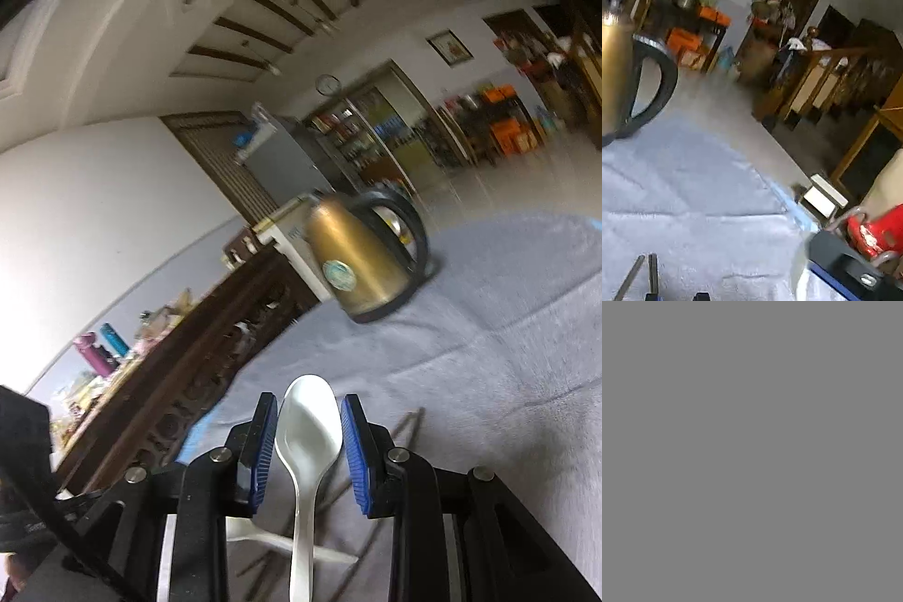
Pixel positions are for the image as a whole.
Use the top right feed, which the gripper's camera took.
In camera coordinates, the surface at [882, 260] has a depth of 142 cm.
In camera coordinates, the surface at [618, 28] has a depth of 40 cm.
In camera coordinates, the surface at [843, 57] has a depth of 337 cm.
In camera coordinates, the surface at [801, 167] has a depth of 285 cm.
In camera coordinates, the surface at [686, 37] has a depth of 406 cm.
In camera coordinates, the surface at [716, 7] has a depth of 452 cm.
